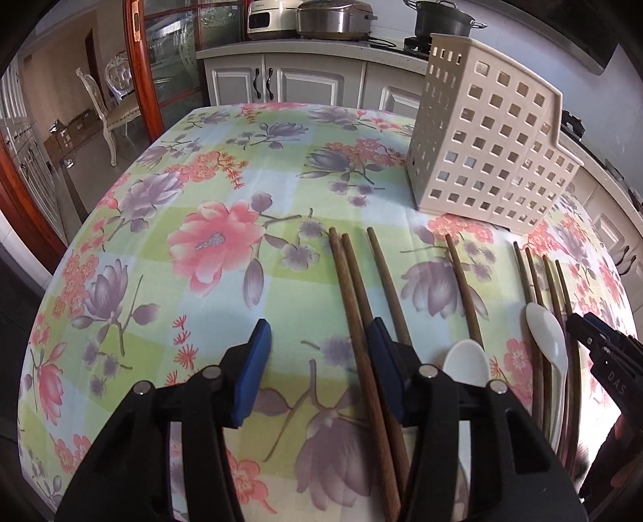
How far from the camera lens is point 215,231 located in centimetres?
17.6

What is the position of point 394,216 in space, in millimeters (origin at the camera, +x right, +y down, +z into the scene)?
(60, -39, 194)

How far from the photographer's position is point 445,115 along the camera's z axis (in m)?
0.13

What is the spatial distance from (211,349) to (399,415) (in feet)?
0.34

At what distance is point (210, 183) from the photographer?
0.21m

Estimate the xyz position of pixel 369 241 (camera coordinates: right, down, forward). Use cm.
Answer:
(3.5, -1.7, 17.7)

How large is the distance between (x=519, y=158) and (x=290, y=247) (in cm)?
19.1

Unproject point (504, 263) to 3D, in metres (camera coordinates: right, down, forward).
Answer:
(0.161, -0.001, 0.173)

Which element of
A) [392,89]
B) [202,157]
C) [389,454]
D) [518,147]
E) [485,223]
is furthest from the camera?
[392,89]

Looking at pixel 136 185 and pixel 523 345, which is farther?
pixel 136 185

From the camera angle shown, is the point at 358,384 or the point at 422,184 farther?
the point at 422,184

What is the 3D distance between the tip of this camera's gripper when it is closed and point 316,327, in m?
0.007

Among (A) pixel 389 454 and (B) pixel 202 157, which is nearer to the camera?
(A) pixel 389 454

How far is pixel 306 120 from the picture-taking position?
0.30 m

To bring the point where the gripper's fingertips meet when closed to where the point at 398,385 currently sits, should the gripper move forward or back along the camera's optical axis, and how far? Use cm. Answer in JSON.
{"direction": "back", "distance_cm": 5.5}

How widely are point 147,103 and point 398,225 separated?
47.79 inches

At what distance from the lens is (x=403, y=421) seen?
0.220 ft

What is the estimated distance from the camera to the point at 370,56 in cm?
47.3

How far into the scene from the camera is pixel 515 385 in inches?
4.46

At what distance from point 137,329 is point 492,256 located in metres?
0.28

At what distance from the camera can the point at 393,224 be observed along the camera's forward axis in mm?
188

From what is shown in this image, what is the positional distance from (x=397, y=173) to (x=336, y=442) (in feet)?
0.77

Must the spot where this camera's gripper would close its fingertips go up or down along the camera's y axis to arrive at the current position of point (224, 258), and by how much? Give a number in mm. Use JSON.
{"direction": "up", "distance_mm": 39}

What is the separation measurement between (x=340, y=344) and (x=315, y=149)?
206 millimetres

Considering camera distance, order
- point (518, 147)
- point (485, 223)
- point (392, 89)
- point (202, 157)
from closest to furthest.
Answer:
point (518, 147) < point (485, 223) < point (202, 157) < point (392, 89)

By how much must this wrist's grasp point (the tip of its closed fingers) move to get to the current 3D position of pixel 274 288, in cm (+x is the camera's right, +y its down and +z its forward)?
(-2.8, -2.0, 2.0)

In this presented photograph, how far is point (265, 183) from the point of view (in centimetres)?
21.1
